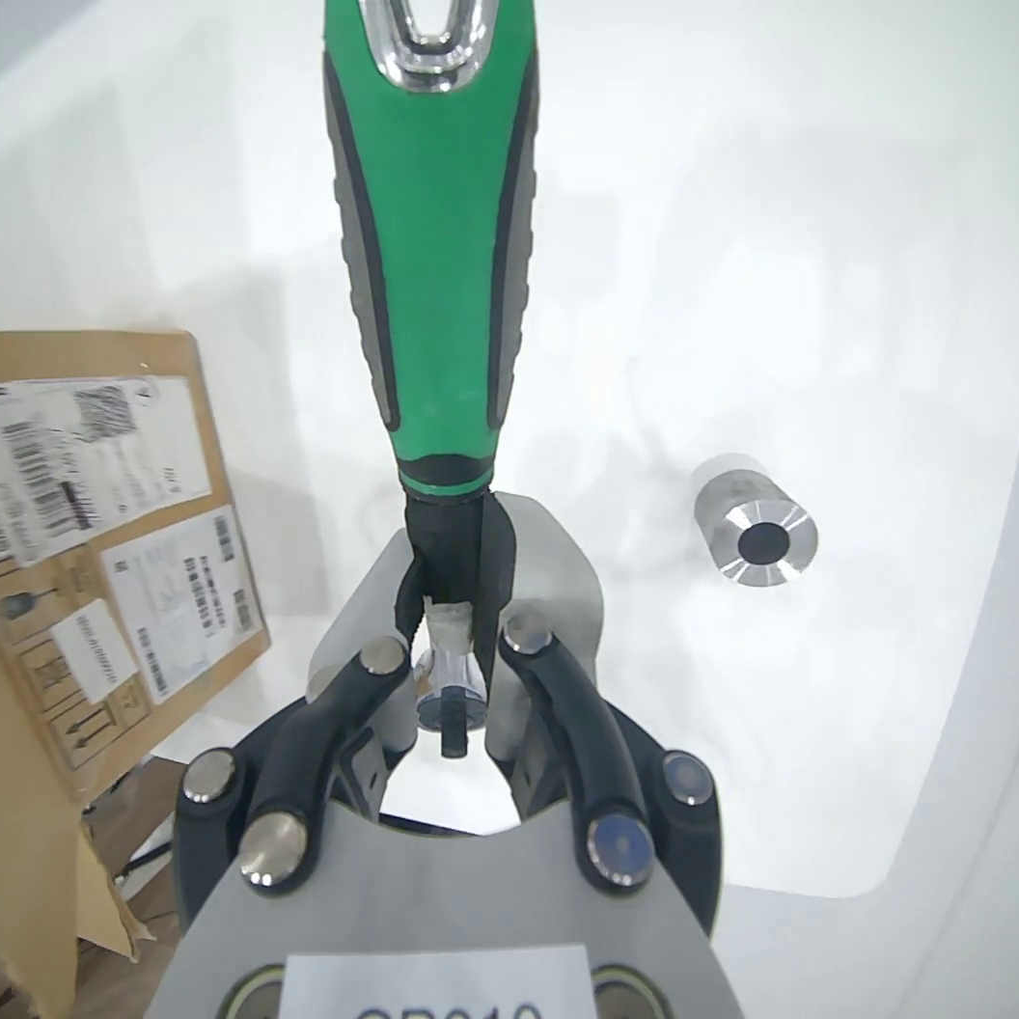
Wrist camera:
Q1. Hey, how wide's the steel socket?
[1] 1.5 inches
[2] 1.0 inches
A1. [1] 1.5 inches

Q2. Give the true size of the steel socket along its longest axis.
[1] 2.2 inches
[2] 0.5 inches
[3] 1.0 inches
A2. [1] 2.2 inches

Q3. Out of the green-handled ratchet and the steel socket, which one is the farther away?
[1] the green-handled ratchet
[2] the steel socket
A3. [2] the steel socket

